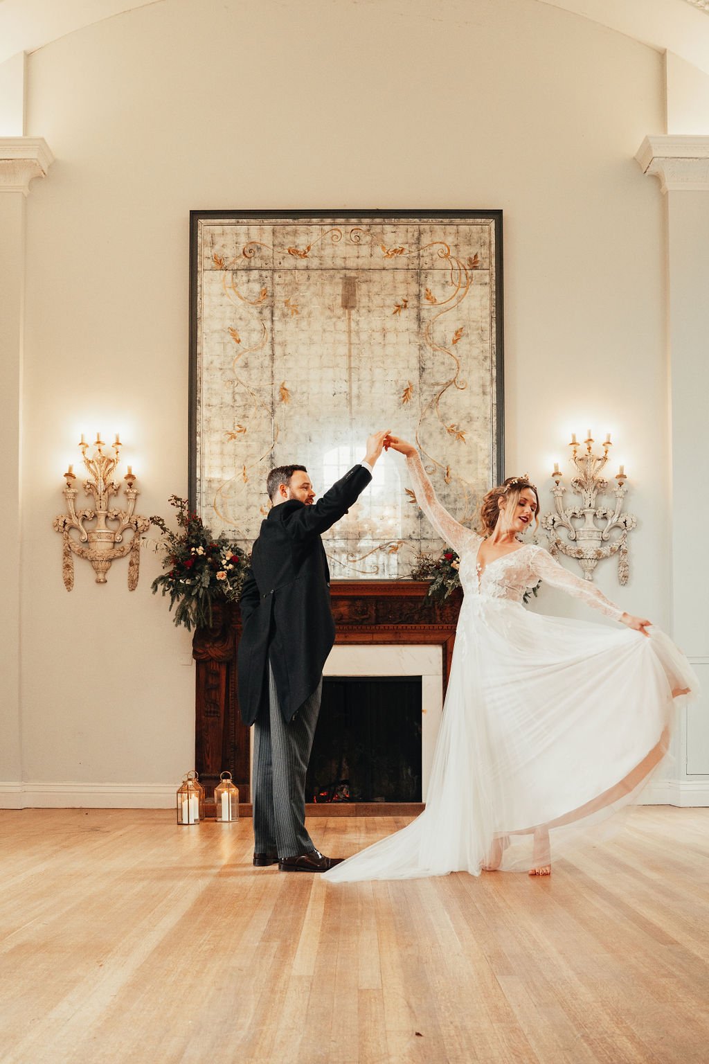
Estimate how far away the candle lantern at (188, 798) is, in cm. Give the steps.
Edge pixels: (190, 771), (190, 824)
Physical size ≈ 31.8 cm
Size in pixels = 824 - 771 = 53 px
Focal length ≈ 990 px
Distance = focal length · physical size / size in pixels = 990 · 31.8 / 53 = 594.0 cm
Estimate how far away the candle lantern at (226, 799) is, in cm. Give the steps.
Edge pixels: (226, 771), (226, 821)
Physical size ≈ 30.3 cm
Size in pixels = 821 - 771 = 50 px
Distance = focal length · physical size / size in pixels = 990 · 30.3 / 50 = 599.9 cm
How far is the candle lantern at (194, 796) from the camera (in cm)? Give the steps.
Edge pixels: (195, 770), (197, 823)
Physical size ≈ 31.7 cm
Size in pixels = √((197 - 195)² + (823 - 770)²) = 53 px
Distance = focal length · physical size / size in pixels = 990 · 31.7 / 53 = 592.1 cm
